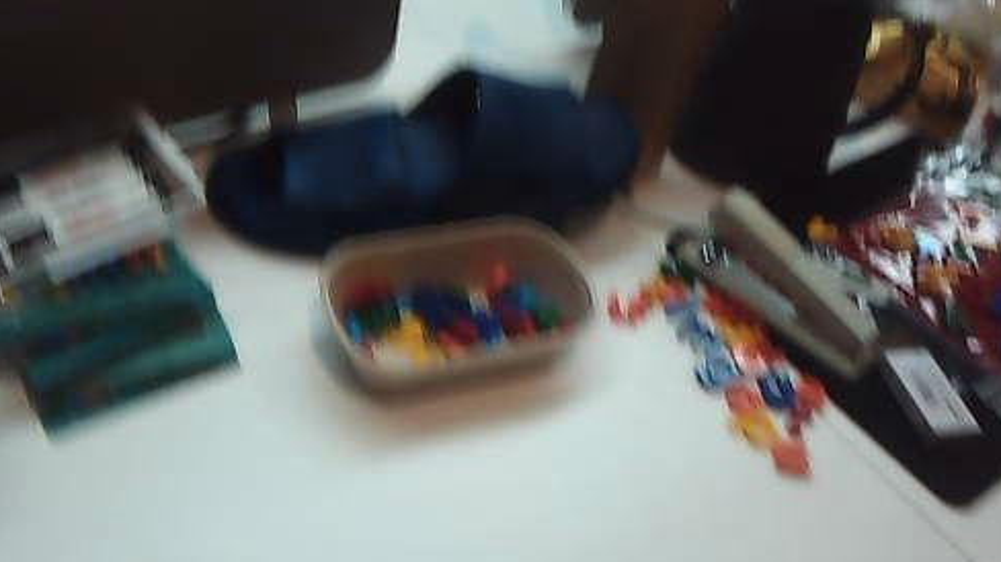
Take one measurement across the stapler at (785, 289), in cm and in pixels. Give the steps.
True span ≈ 16.3 cm
Edge pixels: (709, 224), (872, 362)
Span in pixels = sqrt((872 - 709)^2 + (362 - 224)^2) = 214 px
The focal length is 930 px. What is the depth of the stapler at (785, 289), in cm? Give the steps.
Depth = focal length * true span / span in pixels = 930 * 16.3 / 214 = 70.8 cm
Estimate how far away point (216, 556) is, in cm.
53.5
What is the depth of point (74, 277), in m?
0.597
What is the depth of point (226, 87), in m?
0.741
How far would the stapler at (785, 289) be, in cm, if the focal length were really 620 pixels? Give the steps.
Depth = focal length * true span / span in pixels = 620 * 16.3 / 214 = 47.2 cm
